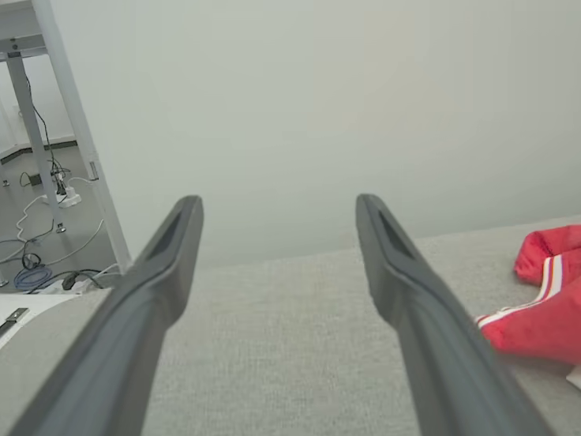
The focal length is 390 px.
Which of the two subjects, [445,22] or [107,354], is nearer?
[107,354]

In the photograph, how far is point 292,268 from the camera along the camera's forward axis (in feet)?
1.50

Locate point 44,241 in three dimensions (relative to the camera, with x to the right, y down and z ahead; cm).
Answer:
(-99.5, 9.7, 148.6)

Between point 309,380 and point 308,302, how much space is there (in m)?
0.10

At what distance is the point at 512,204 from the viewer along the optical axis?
73.4cm

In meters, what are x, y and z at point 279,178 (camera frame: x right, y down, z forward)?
(-0.021, -0.070, 0.677)

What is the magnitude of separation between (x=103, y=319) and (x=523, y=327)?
0.30 m

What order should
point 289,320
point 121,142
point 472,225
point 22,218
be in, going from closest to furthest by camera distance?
point 289,320, point 121,142, point 472,225, point 22,218

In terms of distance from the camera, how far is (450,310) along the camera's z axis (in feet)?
0.24

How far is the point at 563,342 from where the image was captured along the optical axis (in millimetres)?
269

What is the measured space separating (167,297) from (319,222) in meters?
0.65

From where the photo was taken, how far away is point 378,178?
69.1cm

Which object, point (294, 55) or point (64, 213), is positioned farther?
point (64, 213)

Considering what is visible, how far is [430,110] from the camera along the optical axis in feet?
2.10

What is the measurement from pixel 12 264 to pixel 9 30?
94.6cm

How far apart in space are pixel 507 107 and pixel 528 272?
1.262ft

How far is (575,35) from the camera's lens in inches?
23.59

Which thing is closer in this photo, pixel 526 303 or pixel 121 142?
pixel 526 303

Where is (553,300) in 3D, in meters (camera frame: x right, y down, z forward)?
(0.182, 0.057, 0.281)

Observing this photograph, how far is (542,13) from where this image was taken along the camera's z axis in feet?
1.90

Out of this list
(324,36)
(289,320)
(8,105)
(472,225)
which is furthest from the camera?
(8,105)

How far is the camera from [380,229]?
0.09 meters

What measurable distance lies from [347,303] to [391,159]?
36.6 centimetres
